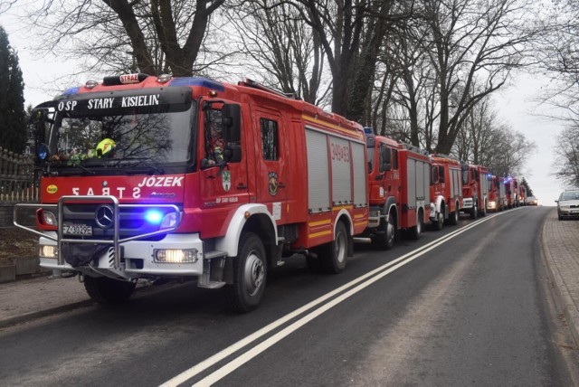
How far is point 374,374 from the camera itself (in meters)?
4.35

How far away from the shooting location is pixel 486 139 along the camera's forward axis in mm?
70062

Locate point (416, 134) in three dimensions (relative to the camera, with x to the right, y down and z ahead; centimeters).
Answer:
(906, -422, 3512)

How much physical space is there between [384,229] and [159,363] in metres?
9.65

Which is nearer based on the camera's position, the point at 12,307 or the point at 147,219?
the point at 147,219

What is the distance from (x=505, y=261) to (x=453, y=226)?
11.6m

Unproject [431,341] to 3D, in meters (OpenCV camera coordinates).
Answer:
(1.55, 1.61, 5.35)

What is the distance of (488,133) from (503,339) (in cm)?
6984

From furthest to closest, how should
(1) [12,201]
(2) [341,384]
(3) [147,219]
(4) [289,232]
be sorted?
(1) [12,201] > (4) [289,232] > (3) [147,219] > (2) [341,384]

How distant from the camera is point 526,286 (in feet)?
27.8

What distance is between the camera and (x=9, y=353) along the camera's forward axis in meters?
4.99

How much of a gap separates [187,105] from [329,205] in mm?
4119

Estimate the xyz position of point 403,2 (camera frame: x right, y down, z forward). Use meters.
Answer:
(3.69, -6.21, 15.99)

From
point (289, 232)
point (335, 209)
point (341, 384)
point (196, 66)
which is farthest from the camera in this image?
point (196, 66)

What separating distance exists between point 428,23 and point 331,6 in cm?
627

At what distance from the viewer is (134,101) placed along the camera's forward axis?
582 cm

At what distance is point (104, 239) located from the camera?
5.54 m

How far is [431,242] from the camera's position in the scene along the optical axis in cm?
1535

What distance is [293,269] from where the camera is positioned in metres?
10.4

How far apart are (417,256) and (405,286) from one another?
3994mm

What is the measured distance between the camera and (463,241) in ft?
51.1

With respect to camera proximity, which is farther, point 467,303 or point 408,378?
point 467,303

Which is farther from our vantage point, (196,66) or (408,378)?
(196,66)
